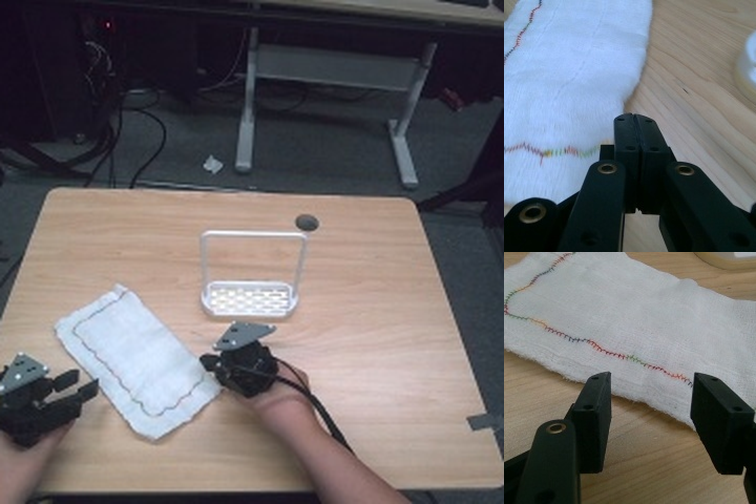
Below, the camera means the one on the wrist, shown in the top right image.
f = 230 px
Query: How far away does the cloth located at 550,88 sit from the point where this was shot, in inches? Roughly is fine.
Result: Roughly 6 in.
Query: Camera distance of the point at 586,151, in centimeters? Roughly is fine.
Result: Around 13 cm.
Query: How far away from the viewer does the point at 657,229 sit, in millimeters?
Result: Depth: 123 mm.
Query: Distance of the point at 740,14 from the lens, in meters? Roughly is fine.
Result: It's about 0.23 m away.
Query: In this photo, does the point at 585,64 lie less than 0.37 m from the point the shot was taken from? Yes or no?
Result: Yes
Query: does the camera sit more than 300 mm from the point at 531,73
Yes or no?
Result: No
